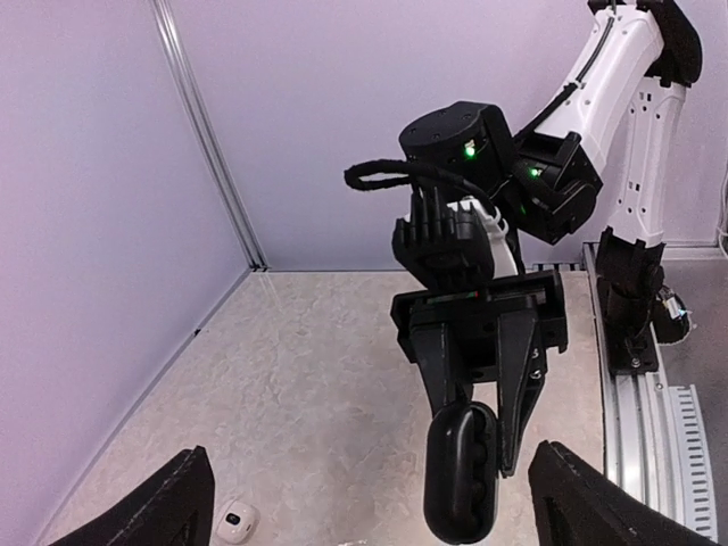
How far is the point at (x=555, y=314) away from the black charging case @ (x=460, y=484)? Answer: 10.7 centimetres
Which is closer to the camera if you compare the black charging case @ (x=460, y=484) and the point at (x=336, y=395)? Answer: the black charging case @ (x=460, y=484)
how far away is the point at (x=242, y=92) from the camera in this shot Answer: 72.5 centimetres
Judging from the image, how far is the point at (x=234, y=155) from the point at (x=382, y=29)? Answer: 42.6 centimetres
What's the z-distance of the point at (x=382, y=29) from the camera? Answer: 57.4 centimetres
Is the point at (x=511, y=485) nearer to the camera than the point at (x=555, y=314), or the other way round? Answer: the point at (x=555, y=314)
Does the point at (x=234, y=155) appear deeper in the image than the point at (x=60, y=311)? Answer: yep
